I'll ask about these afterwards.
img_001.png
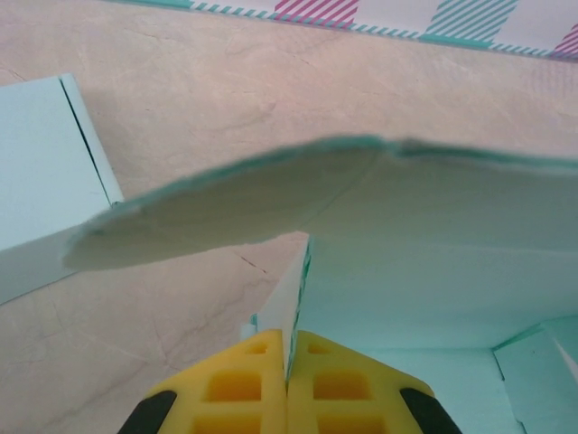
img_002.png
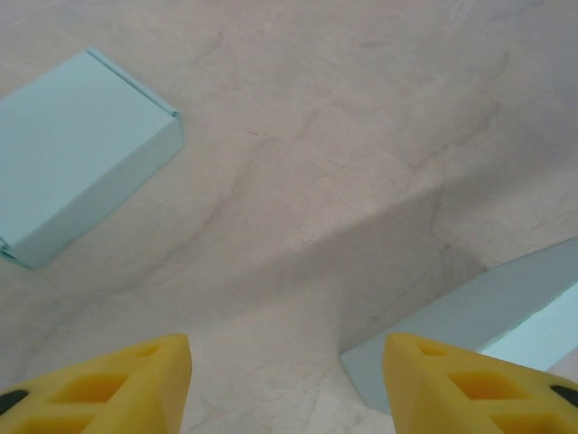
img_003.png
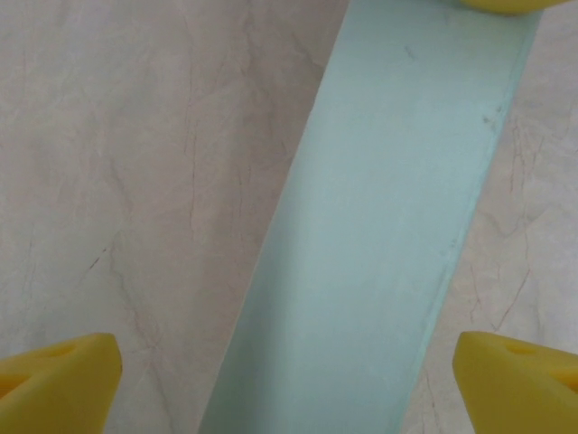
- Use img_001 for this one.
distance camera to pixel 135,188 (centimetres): 22.3
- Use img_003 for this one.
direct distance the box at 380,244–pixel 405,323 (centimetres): 1.8
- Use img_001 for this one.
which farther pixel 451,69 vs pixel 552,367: pixel 451,69
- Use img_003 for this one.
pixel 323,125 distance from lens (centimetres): 8.7
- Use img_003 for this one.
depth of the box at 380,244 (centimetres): 7.9
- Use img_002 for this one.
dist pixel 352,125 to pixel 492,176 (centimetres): 14.8
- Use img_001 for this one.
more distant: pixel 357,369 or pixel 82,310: pixel 82,310
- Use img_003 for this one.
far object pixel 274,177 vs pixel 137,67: pixel 137,67
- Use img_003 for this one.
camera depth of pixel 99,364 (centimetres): 8.4
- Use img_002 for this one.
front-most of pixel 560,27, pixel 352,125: pixel 352,125
